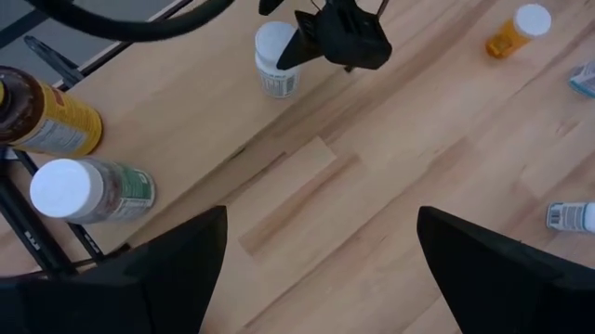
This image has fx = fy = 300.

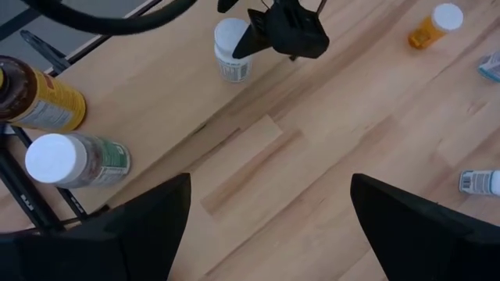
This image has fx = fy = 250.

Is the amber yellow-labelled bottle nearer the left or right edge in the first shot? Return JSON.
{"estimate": "right"}
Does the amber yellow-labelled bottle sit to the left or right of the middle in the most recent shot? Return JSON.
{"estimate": "right"}
